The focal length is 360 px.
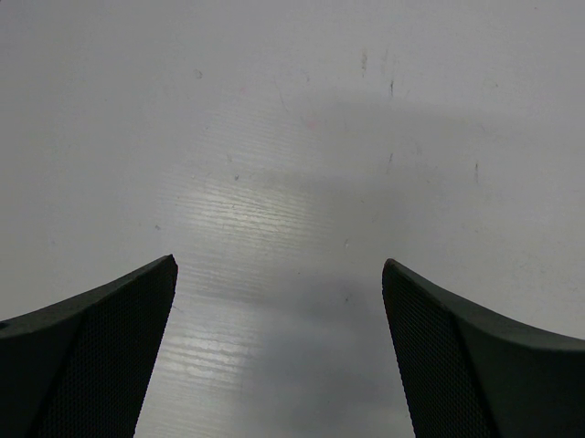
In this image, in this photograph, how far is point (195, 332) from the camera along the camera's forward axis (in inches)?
9.59

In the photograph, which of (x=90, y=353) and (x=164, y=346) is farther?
(x=164, y=346)

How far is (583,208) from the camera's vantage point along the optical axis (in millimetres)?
258

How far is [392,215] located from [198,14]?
0.684 feet

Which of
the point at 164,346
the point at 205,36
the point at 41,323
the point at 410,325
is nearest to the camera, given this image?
the point at 41,323

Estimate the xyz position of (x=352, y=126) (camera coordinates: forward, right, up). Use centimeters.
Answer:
(26.1, 4.5, 6.9)

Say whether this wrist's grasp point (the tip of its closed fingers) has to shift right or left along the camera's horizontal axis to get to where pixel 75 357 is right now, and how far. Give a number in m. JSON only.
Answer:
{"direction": "left", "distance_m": 0.045}

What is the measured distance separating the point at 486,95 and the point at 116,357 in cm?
28.8

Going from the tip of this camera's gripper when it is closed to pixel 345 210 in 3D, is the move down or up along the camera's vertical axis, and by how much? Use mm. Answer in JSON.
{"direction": "up", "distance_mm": 25}

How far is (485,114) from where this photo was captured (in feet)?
0.864

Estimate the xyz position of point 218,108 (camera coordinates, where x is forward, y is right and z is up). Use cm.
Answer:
(26.0, -5.3, 8.3)

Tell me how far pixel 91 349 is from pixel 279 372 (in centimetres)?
17.2

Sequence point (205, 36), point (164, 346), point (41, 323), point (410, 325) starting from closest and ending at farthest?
point (41, 323) < point (410, 325) < point (164, 346) < point (205, 36)

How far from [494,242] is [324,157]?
0.136 metres

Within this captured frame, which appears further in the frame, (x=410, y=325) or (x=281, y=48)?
(x=281, y=48)

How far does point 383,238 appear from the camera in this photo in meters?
0.253

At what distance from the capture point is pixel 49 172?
0.830 feet

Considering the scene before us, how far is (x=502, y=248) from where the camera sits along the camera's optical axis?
253 millimetres

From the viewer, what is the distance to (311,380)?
0.242m

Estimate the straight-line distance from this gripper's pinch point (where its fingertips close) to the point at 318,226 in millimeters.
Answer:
107

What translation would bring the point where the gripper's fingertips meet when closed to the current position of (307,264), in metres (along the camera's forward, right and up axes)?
(0.101, 0.017, -0.012)

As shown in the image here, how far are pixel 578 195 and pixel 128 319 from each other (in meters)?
0.304

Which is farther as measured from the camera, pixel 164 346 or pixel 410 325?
pixel 164 346

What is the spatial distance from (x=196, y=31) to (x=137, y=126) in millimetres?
84

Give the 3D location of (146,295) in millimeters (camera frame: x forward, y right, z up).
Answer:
(123, -50, -25)

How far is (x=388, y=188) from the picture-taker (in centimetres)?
25.6

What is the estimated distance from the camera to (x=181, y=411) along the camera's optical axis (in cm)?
23.8
